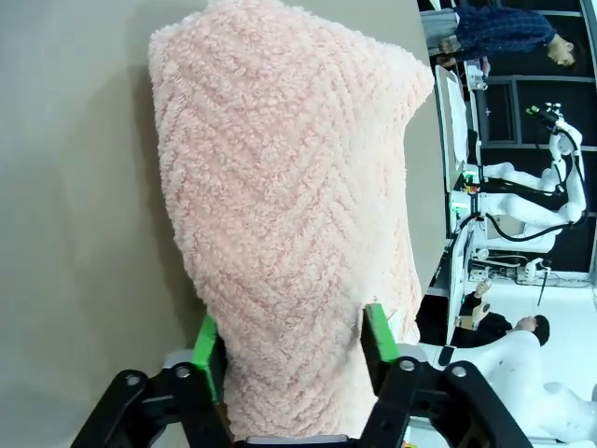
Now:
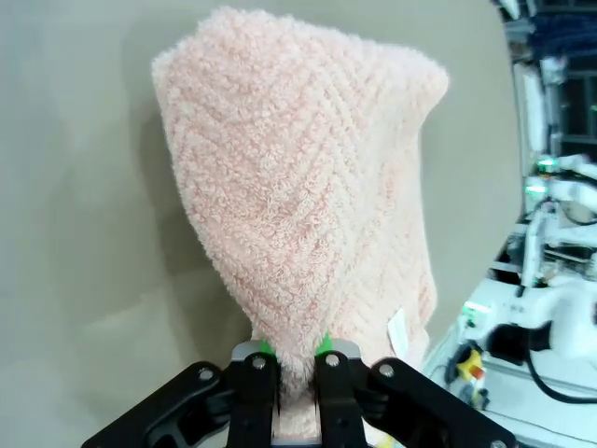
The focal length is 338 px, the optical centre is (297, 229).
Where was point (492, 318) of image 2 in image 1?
hidden
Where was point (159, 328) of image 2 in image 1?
out of view
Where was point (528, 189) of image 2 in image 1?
[453, 205]
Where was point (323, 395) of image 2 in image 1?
on the gripper
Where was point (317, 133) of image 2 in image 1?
moved
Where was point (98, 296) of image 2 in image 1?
out of view
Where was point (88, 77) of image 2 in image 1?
out of view
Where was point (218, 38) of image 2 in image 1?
moved
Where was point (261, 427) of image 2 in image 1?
on the gripper
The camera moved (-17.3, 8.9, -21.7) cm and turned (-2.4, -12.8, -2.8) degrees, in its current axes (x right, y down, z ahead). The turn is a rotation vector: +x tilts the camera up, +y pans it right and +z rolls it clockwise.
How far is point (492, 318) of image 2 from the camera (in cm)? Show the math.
Same point in image 1: hidden, so can't triangulate
Depth ≈ 81.8 cm
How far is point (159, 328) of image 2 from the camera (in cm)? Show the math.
Same point in image 1: out of view, so can't triangulate
Depth ≈ 16.8 cm
